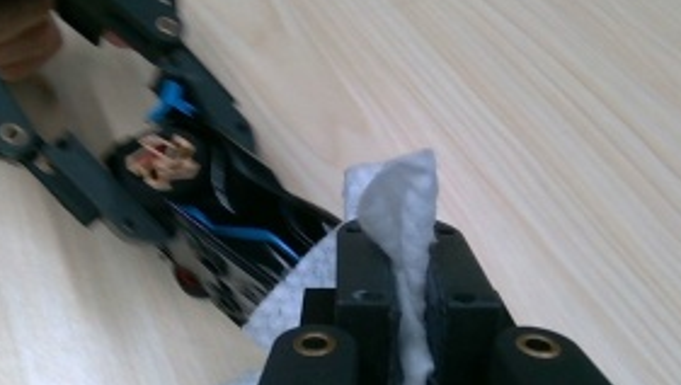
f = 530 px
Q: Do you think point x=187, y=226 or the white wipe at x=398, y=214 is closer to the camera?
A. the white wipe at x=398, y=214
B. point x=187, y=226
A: A
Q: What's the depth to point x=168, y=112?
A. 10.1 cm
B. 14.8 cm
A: B
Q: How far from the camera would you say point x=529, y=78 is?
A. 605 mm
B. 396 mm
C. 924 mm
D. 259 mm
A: D
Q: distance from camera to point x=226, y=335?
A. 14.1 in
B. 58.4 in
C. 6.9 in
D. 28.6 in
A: C
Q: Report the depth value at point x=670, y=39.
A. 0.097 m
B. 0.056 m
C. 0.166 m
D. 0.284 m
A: D
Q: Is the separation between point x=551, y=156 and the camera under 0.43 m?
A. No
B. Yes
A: B
